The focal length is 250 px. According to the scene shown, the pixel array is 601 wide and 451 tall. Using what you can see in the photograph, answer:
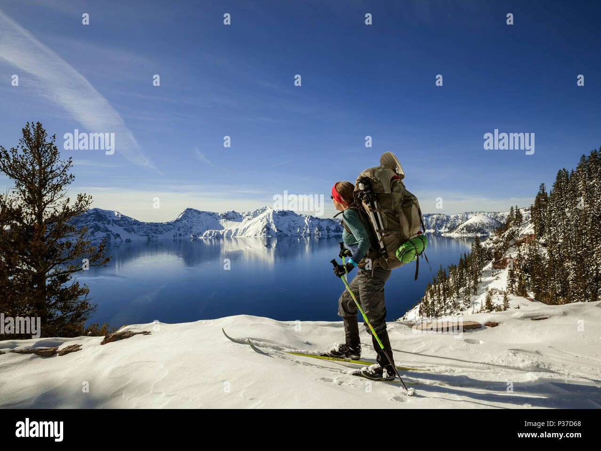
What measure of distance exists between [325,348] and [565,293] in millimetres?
59992

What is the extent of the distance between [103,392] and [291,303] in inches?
2543

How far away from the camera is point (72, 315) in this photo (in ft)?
42.0

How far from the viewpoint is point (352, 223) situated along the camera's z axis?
363 cm

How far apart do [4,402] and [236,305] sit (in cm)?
6265

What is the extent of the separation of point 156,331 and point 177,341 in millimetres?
1522

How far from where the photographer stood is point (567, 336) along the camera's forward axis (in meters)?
5.83

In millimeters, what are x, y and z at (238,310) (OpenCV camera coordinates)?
(-14286, 19536, 58248)

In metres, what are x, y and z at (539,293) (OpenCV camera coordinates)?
(45.68, 13.06, 49.14)

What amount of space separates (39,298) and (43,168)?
241 inches

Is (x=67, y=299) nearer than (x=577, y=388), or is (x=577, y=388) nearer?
(x=577, y=388)

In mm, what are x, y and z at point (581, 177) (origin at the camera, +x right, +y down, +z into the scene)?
(66641, -11425, 60859)

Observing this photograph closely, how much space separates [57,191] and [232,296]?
198ft

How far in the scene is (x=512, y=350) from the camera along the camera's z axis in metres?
5.16

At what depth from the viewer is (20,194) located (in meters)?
11.7

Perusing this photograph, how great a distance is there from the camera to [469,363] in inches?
186

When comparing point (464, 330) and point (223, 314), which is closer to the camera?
point (464, 330)

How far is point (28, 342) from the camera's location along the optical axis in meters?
5.72

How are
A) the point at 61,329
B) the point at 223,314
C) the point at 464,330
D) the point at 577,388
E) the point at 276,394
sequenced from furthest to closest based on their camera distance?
the point at 223,314 → the point at 61,329 → the point at 464,330 → the point at 577,388 → the point at 276,394

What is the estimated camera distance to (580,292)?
3908 cm

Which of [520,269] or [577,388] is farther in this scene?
[520,269]

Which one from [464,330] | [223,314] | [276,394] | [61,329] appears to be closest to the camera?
[276,394]

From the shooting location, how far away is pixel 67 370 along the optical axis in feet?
13.7
